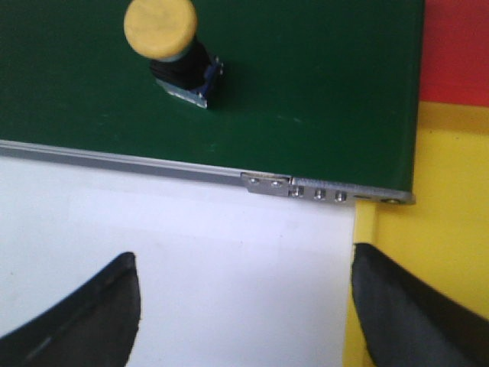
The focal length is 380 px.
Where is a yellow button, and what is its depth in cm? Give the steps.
Location: (160, 27)
Edges: (124, 29), (195, 29)
Size in the image = 195 − 124 = 71 px
Real size ≈ 3.6 cm
Depth = focal length × real size ÷ size in the image = 380 × 3.6 ÷ 71 = 19.3 cm
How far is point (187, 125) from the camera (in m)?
0.260
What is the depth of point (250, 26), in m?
0.270
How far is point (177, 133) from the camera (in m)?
0.260
